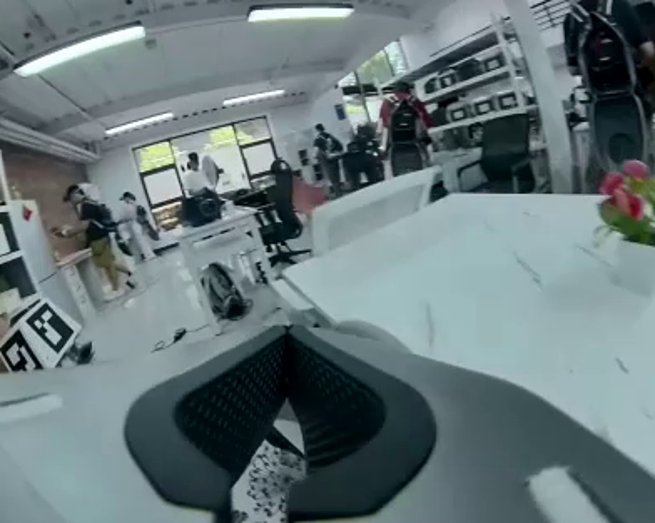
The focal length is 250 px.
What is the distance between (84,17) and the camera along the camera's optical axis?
0.91m

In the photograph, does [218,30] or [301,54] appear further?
[301,54]

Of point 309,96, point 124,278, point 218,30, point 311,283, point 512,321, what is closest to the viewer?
point 512,321

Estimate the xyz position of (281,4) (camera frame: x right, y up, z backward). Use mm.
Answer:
(-357, 2383, -1584)

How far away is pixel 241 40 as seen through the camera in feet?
7.95

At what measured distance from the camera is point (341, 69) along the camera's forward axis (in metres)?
4.02

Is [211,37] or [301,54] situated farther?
[301,54]

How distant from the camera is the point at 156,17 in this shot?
1.34 metres

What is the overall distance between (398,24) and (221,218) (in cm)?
391.3

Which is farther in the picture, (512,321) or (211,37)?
(211,37)

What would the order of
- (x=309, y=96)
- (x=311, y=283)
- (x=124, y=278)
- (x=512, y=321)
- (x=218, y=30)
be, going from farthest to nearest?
(x=309, y=96)
(x=124, y=278)
(x=218, y=30)
(x=311, y=283)
(x=512, y=321)

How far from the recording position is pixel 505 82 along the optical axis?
203.8 cm

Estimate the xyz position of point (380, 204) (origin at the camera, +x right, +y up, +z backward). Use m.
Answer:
(0.147, 0.153, -0.687)

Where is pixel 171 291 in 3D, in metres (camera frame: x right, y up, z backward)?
(-1.890, -0.443, -2.809)

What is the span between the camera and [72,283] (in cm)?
224.4

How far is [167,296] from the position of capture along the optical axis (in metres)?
2.66

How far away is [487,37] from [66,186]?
265.55 inches

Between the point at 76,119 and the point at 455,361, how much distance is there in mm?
5138

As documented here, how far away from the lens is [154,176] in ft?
13.64

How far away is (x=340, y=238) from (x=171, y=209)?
16.410 ft

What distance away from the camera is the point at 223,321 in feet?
6.40

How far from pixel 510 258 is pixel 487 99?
2967 millimetres

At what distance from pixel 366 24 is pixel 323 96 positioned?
1.87m
